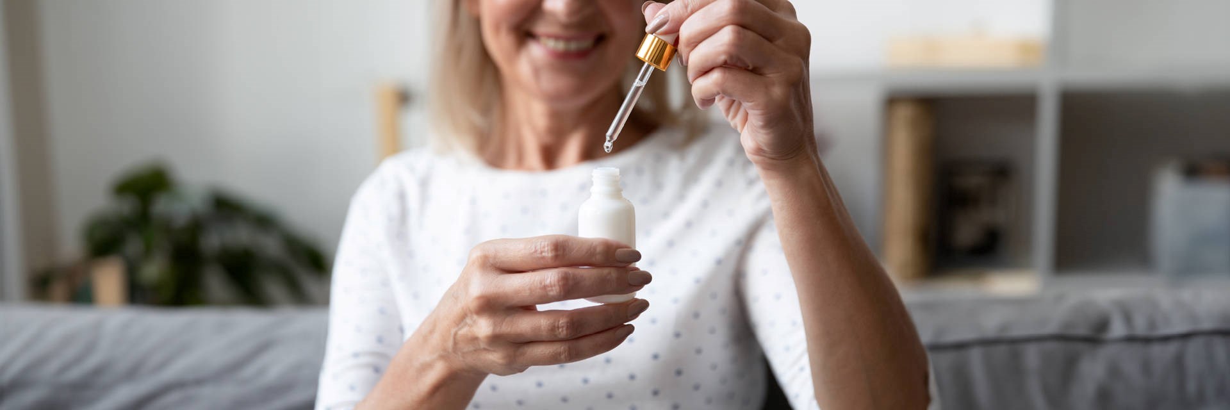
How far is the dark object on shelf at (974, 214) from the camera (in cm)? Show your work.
Opposite edges: (972, 158), (972, 267)
True size ≈ 27.6 cm
Apparent size = 267 − 158 = 109 px
Focal length ≈ 960 px
Depth = focal length × true size / apparent size = 960 × 27.6 / 109 = 243.1 cm
